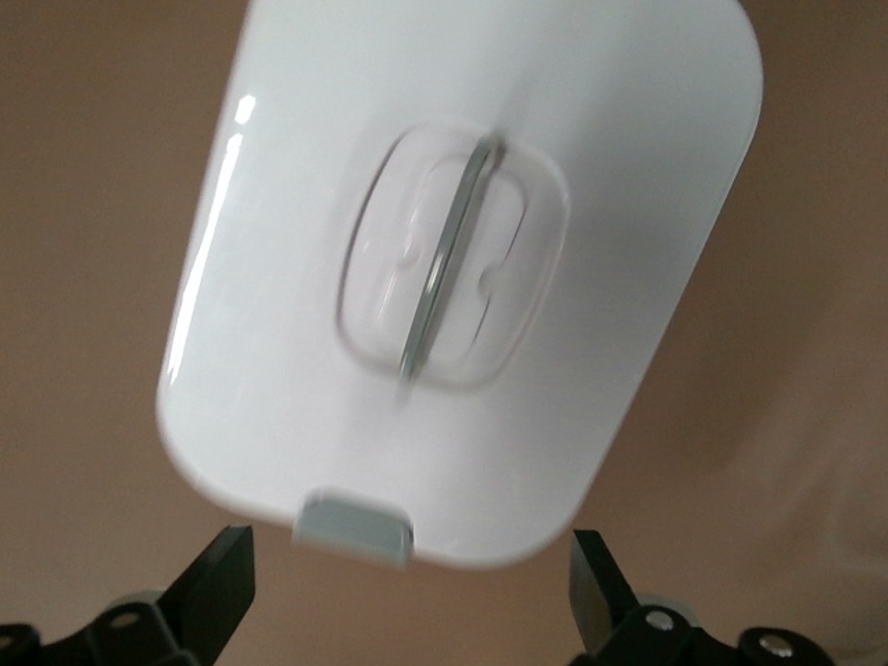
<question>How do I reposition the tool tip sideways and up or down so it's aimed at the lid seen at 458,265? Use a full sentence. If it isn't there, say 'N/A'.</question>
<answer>To face the lid seen at 458,265 head-on, the hand should translate 15mm to the right and 90mm up.</answer>
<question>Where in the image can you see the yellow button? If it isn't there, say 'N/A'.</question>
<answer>N/A</answer>
